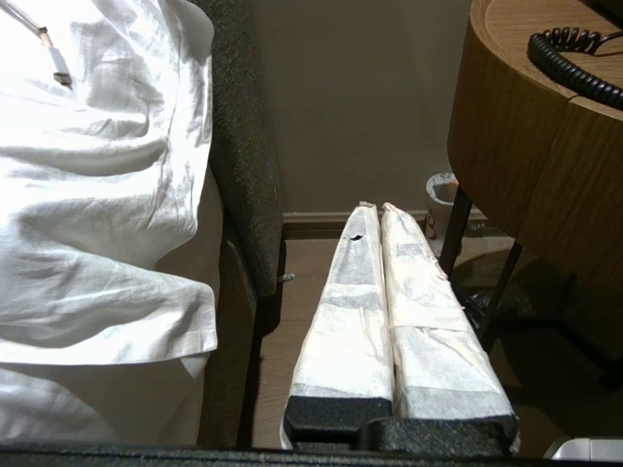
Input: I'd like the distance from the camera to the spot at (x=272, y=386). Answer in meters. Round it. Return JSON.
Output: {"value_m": 0.79}
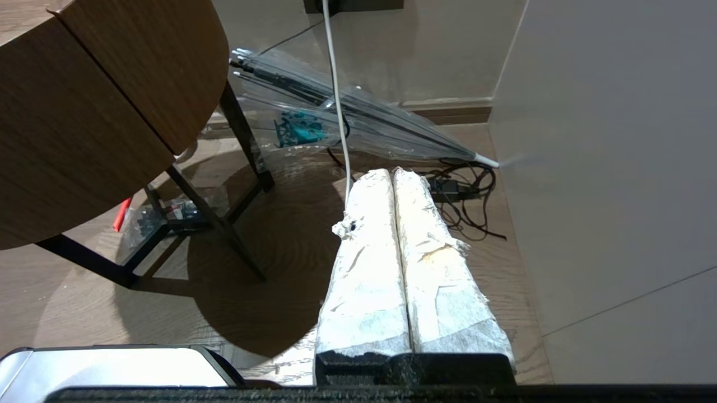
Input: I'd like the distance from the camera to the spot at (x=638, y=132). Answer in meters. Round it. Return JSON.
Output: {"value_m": 0.38}
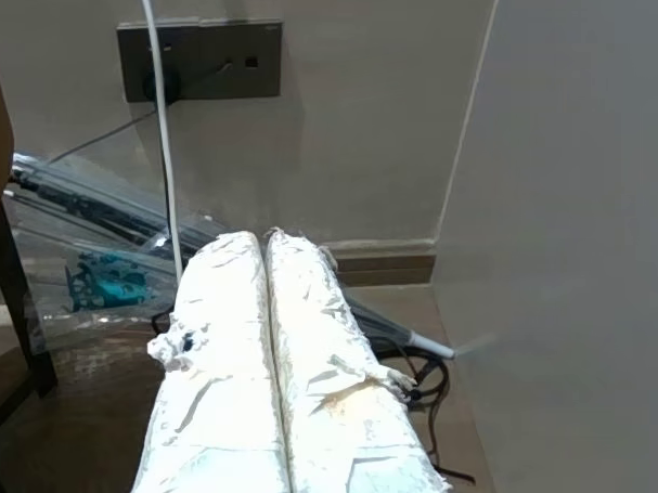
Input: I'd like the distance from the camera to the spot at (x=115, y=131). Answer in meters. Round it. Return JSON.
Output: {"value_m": 0.82}
